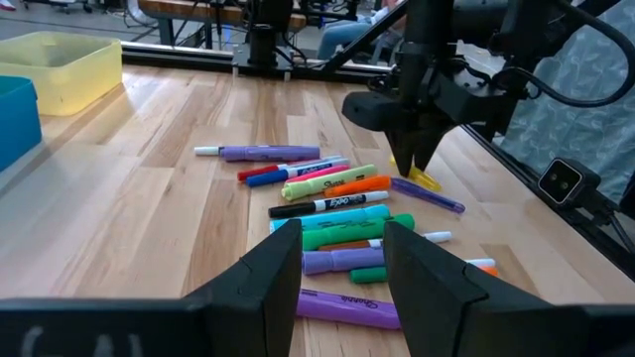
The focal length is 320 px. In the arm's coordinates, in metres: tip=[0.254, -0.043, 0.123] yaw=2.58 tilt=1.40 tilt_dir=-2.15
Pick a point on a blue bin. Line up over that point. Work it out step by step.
Blue bin: at (21, 130)
Going straight down, the gripper lands: below the picture
Error right in the picture ≈ -0.328 m
Error up in the picture ≈ 0.241 m
Picture right, in the arm's axes = (cos(yaw), sin(yaw)) = (cos(2.58), sin(2.58)) = (-0.846, 0.533)
Picture up, in the arm's axes = (-sin(yaw), cos(yaw)) = (-0.533, -0.846)
Move = error right × picture right + error up × picture up = -0.328 × (-0.846, 0.533) + 0.241 × (-0.533, -0.846) = (0.149, -0.379) m
Goal = tip + move = (0.254, -0.043) + (0.149, -0.379) = (0.403, -0.422) m
Distance to move = √(0.149² + (-0.379)²) = 0.407 m
Lined up already (within 0.02 m)? 0.407 ≥ 0.02, so no
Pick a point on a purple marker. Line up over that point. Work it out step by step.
Purple marker: at (320, 305)
Going straight down, the gripper lands: below the picture
Error right in the picture ≈ 0.005 m
Error up in the picture ≈ 0.069 m
Picture right, in the arm's axes = (cos(yaw), sin(yaw)) = (cos(2.58), sin(2.58)) = (-0.846, 0.533)
Picture up, in the arm's axes = (-sin(yaw), cos(yaw)) = (-0.533, -0.846)
Move = error right × picture right + error up × picture up = 0.005 × (-0.846, 0.533) + 0.069 × (-0.533, -0.846) = (-0.041, -0.056) m
Goal = tip + move = (0.254, -0.043) + (-0.041, -0.056) = (0.213, -0.099) m
Distance to move = √((-0.041)² + (-0.056)²) = 0.069 m
Lined up already (within 0.02 m)? 0.069 ≥ 0.02, so no
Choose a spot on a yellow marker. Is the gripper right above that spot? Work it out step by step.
Yellow marker: at (424, 179)
Going straight down, the gripper lands: below the picture
Error right in the picture ≈ 0.134 m
Error up in the picture ≈ 0.268 m
Picture right, in the arm's axes = (cos(yaw), sin(yaw)) = (cos(2.58), sin(2.58)) = (-0.846, 0.533)
Picture up, in the arm's axes = (-sin(yaw), cos(yaw)) = (-0.533, -0.846)
Move = error right × picture right + error up × picture up = 0.134 × (-0.846, 0.533) + 0.268 × (-0.533, -0.846) = (-0.256, -0.155) m
Goal = tip + move = (0.254, -0.043) + (-0.256, -0.155) = (-0.002, -0.198) m
Distance to move = √((-0.256)² + (-0.155)²) = 0.299 m
Lined up (within 0.02 m)? 0.299 ≥ 0.02, so no
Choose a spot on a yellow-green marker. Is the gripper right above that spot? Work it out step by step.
Yellow-green marker: at (296, 189)
Going straight down, the gripper lands: below the picture
Error right in the picture ≈ -0.023 m
Error up in the picture ≈ 0.210 m
Picture right, in the arm's axes = (cos(yaw), sin(yaw)) = (cos(2.58), sin(2.58)) = (-0.846, 0.533)
Picture up, in the arm's axes = (-sin(yaw), cos(yaw)) = (-0.533, -0.846)
Move = error right × picture right + error up × picture up = -0.023 × (-0.846, 0.533) + 0.210 × (-0.533, -0.846) = (-0.092, -0.190) m
Goal = tip + move = (0.254, -0.043) + (-0.092, -0.190) = (0.162, -0.233) m
Distance to move = √((-0.092)² + (-0.190)²) = 0.211 m
Lined up (within 0.02 m)? 0.211 ≥ 0.02, so no
